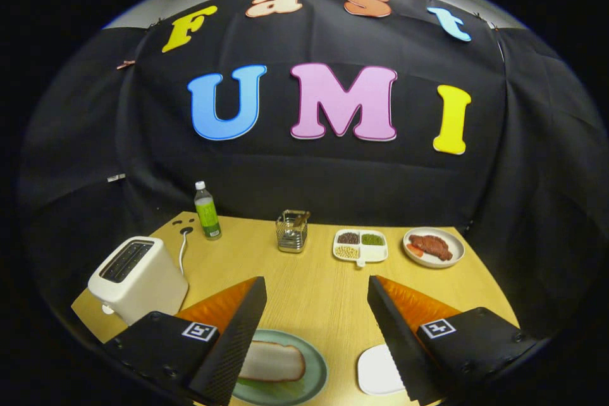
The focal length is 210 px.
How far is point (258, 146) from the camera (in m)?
0.68
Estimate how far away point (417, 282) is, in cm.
43.1
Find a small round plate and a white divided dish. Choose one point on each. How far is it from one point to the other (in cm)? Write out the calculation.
Small round plate: at (427, 259), depth ≈ 49.0 cm
White divided dish: at (374, 253), depth ≈ 53.4 cm
Difference in the image plane ≈ 14.9 cm
Depth difference = 53.4 − 49.0 = 4.4 cm
Total distance = √(difference in the image plane² + depth difference²) = √(14.9² + 4.4²) = 15.5 cm
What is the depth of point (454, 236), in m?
0.55
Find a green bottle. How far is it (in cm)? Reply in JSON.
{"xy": [205, 207], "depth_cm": 57.4}
